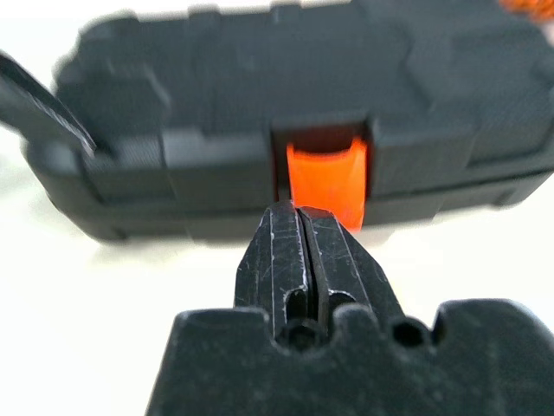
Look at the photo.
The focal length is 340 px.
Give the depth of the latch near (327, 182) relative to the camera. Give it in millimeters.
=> From where the picture was taken, the latch near (327, 182) is about 119 mm away.
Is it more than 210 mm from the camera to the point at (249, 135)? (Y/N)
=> N
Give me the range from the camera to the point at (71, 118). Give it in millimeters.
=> The camera is separated from the point at (71, 118) by 116 mm.
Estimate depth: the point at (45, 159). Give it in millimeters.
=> The camera is separated from the point at (45, 159) by 123 mm.
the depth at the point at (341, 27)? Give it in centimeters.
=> From the viewpoint of this photo, the point at (341, 27) is 17.2 cm away.
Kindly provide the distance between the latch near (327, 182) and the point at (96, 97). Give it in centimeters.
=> The direct distance between the latch near (327, 182) and the point at (96, 97) works out to 10.2 cm.
